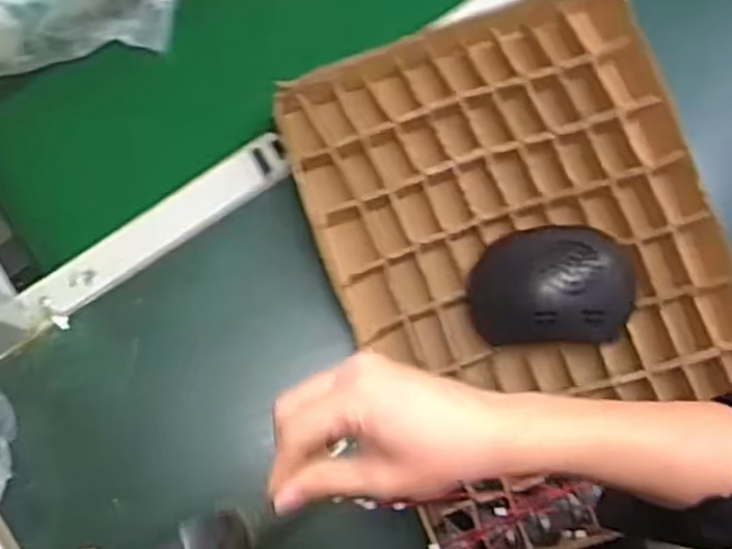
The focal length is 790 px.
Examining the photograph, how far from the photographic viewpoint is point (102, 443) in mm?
705

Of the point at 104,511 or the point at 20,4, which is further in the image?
the point at 20,4

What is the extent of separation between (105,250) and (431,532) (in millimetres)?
395

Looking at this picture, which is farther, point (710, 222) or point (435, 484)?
point (710, 222)

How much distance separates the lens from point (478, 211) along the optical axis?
27.71 inches

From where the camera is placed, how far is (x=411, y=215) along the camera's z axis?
0.698 meters

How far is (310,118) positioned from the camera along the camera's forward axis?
28.18 inches

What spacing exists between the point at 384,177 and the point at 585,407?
0.350m

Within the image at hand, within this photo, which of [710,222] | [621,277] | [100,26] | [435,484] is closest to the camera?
[435,484]

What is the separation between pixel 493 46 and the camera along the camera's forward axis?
0.737 m

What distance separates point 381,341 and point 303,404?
303 mm

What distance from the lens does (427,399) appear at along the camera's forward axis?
0.377m

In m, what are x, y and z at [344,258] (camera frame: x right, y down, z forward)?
(-0.021, -0.013, 0.730)

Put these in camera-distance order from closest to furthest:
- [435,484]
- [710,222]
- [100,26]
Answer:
[435,484], [710,222], [100,26]

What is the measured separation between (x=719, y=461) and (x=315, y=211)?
429mm

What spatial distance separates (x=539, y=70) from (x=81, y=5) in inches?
17.46

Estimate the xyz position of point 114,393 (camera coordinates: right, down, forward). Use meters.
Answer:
(-0.237, 0.112, 0.714)

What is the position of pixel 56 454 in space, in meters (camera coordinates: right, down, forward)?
(-0.289, 0.167, 0.697)

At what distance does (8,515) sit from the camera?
67.0cm

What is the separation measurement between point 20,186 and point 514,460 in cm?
64.6

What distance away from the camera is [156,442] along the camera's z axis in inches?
27.91

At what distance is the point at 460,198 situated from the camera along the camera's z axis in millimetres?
708
